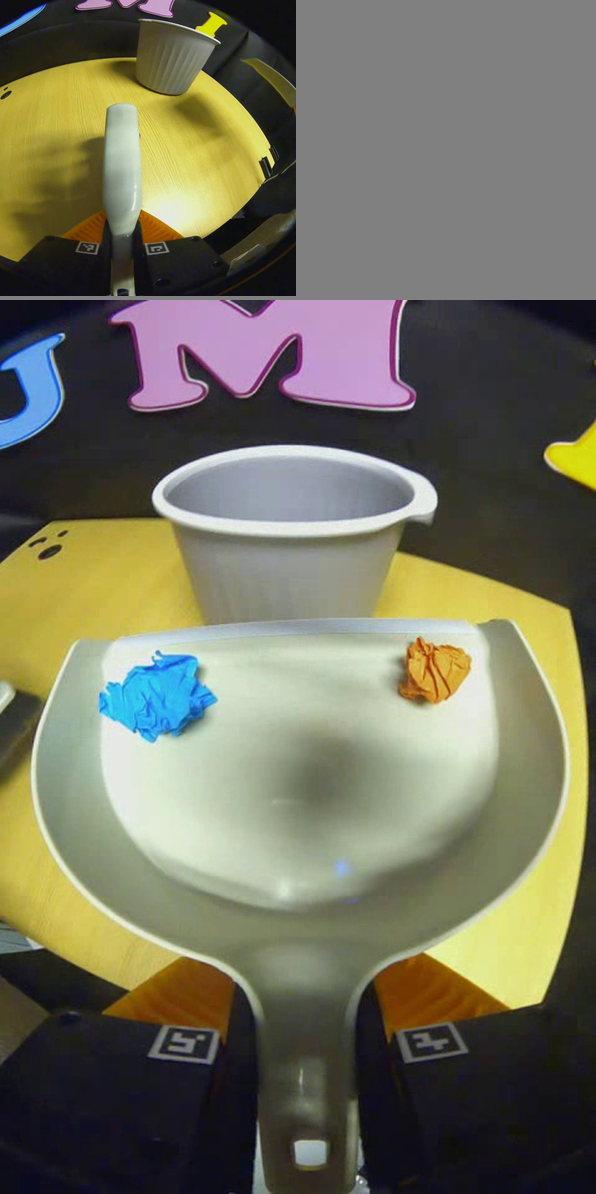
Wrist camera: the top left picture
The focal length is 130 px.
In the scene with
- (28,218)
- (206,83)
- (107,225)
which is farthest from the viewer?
(206,83)

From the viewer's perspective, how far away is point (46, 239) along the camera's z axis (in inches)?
1.93

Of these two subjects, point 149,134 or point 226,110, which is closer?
point 149,134

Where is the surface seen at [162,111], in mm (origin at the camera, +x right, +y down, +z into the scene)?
(40, -108, 334)

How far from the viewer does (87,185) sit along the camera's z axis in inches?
7.97

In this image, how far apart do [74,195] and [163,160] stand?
0.185m

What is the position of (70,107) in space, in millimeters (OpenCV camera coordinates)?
(-187, -118, 269)

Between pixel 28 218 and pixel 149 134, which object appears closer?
pixel 28 218

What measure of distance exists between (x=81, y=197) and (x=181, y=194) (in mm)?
189

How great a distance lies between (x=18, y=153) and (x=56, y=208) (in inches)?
6.41

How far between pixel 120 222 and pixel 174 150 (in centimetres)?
21.6

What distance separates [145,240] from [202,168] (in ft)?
0.789

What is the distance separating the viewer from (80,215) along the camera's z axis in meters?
0.173

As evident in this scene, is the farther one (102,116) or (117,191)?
(102,116)

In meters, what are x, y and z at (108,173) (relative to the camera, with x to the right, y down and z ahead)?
(-0.034, 0.025, 0.108)

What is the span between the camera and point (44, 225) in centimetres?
13.9

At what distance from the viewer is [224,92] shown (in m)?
0.546

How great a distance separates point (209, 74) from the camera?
2.315ft

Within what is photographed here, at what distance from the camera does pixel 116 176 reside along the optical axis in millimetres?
107

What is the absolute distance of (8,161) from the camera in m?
0.161

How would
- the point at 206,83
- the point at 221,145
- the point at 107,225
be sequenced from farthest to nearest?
the point at 206,83 → the point at 221,145 → the point at 107,225

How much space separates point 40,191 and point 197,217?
0.314 m

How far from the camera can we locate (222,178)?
0.289m
